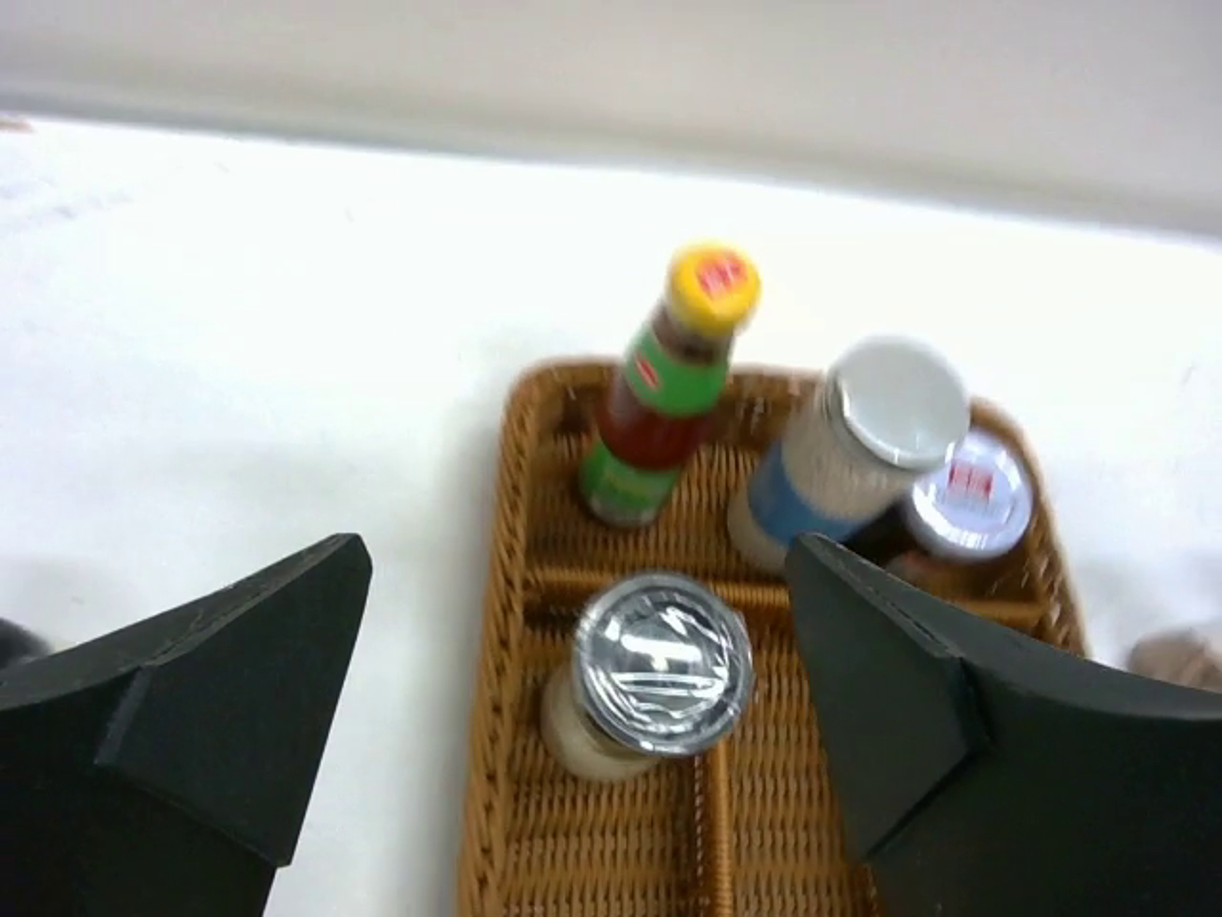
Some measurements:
Q1. Can you measure the shiny-lidded bottle at 652,688 to the brown wicker tray at 562,864? Tell me briefly.
A1. Looks like 5.6 inches.

Q2. Measured side to side, is the yellow-capped bottle at 655,411 larger than 3 inches? Write 1 for yes and 0 for no.
A2. 0

Q3. Guess how far the yellow-capped bottle at 655,411 is from the lens. Tell me briefly.
A3. The depth is 12.1 inches.

Q4. I'm trying to tell which is farther from the camera, the brown wicker tray at 562,864 or the shiny-lidded bottle at 652,688. Tell me briefly.
A4. The brown wicker tray sits farther back.

